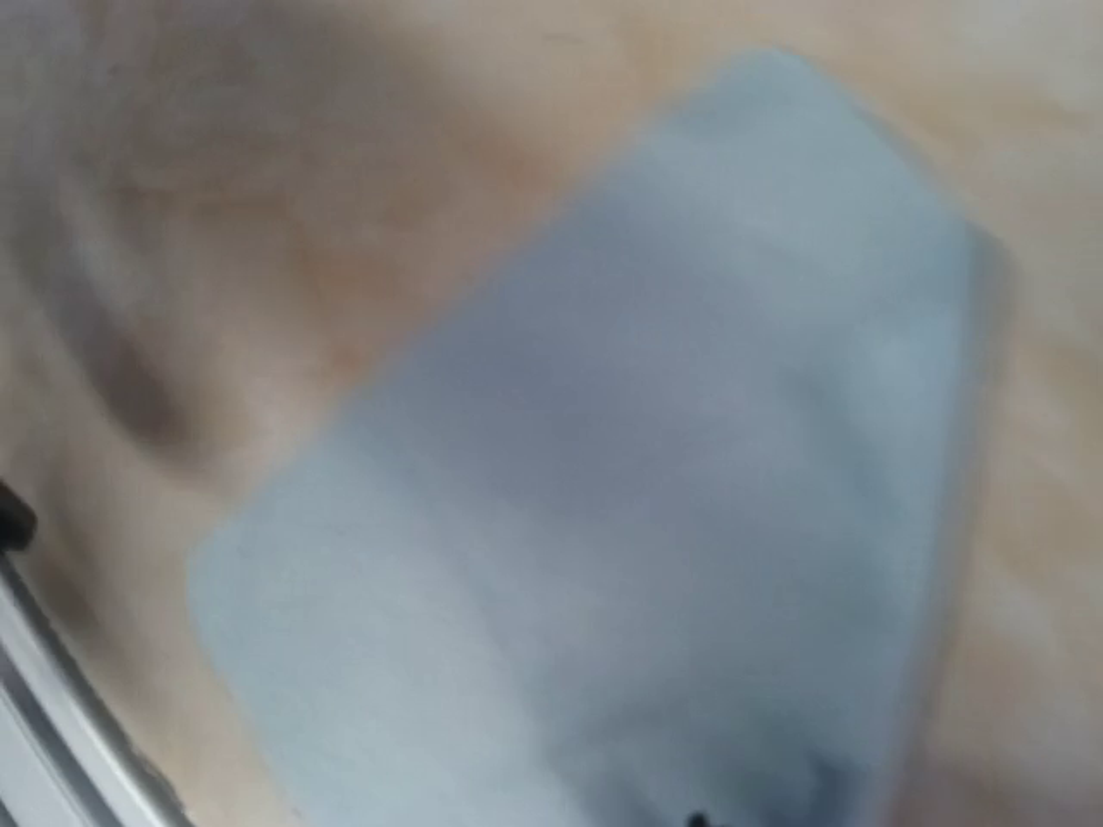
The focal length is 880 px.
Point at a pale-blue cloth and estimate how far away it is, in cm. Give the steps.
Location: (598, 569)
Endpoints: (449, 318), (883, 791)
Size in the image = sqrt((883 - 449)**2 + (791 - 318)**2) = 642 px
Real size ~ 9.3 cm
Depth = focal length * real size / size in the image = 880 * 9.3 / 642 = 12.7 cm
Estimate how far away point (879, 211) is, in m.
0.112
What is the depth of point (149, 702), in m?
0.156
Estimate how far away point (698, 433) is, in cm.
12.0
